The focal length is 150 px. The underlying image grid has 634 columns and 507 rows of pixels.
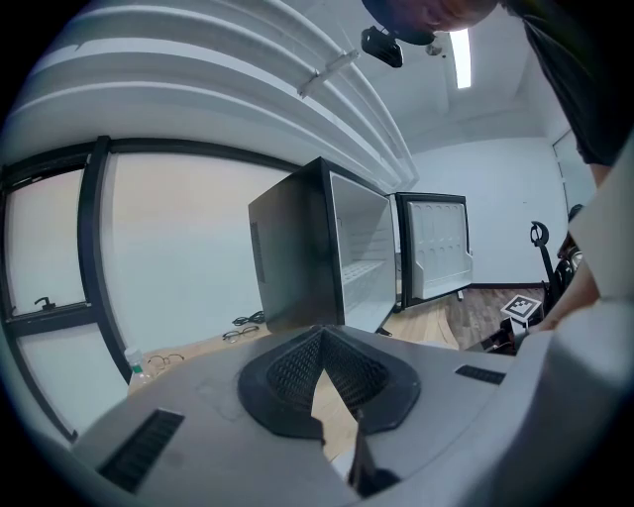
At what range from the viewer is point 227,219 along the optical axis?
83.9cm

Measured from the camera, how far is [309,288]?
31.0cm

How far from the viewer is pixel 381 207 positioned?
54.7 centimetres

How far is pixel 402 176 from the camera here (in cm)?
214.7

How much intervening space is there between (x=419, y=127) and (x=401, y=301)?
10.409 feet

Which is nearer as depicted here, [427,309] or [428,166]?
[427,309]

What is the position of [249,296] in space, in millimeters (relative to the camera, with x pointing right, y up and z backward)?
(-467, -289, -914)

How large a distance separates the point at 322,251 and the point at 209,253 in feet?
2.646

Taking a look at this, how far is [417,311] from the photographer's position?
54.0cm

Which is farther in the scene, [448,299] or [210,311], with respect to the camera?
[210,311]

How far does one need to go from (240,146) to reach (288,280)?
1.029m

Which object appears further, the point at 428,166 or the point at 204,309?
the point at 428,166

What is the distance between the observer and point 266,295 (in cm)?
45.9

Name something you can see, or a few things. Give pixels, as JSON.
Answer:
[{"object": "fridge", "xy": [342, 258]}]

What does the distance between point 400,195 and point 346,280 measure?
15.57 inches

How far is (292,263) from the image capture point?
0.337 metres

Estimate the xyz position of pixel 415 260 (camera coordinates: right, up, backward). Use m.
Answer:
(0.365, -0.031, -0.516)

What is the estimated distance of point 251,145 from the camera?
2.751 ft
